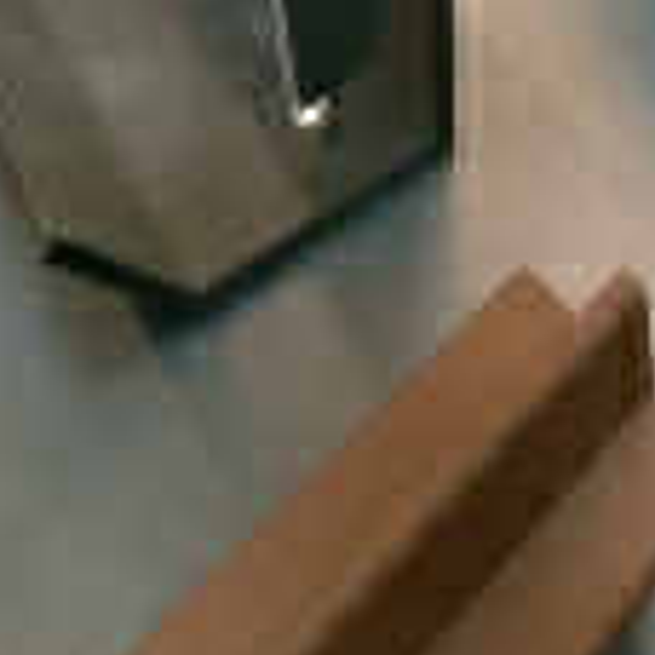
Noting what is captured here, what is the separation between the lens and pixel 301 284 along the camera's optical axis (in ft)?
0.755

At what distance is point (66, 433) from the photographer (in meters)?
0.215

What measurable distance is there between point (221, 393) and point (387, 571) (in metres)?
0.093

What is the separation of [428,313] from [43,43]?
0.128m

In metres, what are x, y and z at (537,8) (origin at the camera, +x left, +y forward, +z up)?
(-0.065, 0.277, 0.075)

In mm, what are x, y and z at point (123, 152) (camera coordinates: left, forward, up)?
(53, 250, 34)

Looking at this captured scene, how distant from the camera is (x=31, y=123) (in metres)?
0.226

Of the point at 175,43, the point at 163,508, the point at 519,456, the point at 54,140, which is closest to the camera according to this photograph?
the point at 519,456

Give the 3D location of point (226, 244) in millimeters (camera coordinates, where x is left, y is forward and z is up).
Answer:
(24, 230, 15)

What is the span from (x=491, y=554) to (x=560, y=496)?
0.63 inches

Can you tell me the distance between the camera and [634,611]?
5.53 inches

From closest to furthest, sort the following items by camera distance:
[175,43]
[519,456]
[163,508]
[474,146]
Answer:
1. [519,456]
2. [163,508]
3. [474,146]
4. [175,43]

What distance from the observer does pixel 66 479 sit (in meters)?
0.209

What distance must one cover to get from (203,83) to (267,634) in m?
0.149

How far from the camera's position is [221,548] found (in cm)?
19.5

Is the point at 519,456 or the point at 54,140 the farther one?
the point at 54,140

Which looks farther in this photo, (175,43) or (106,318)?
(175,43)

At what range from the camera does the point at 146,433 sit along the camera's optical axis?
213 millimetres

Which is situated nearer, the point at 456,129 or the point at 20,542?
the point at 20,542

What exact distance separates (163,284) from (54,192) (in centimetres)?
2.7

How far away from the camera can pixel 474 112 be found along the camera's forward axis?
0.839ft

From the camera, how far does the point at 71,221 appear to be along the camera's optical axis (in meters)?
0.204

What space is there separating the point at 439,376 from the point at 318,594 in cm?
4.8
